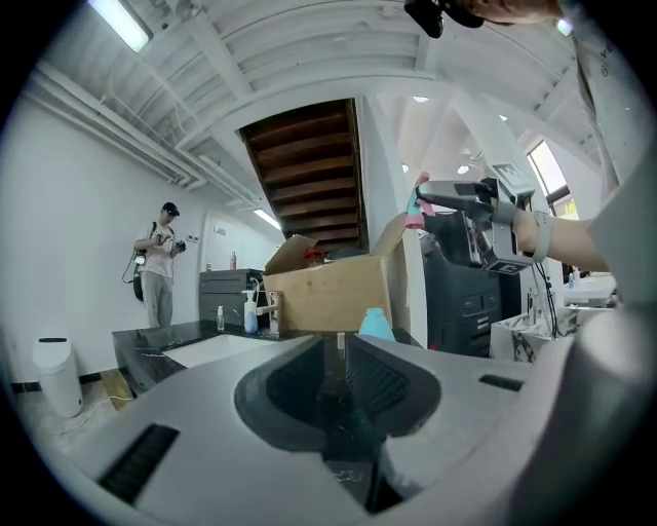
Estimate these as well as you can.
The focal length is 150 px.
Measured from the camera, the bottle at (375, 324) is 218 mm away.
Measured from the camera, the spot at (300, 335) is 549 mm away.
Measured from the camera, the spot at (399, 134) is 3824 mm away.
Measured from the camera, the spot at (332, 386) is 241 mm away.
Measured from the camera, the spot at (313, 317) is 595 mm away.
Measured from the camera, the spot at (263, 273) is 675 mm away.
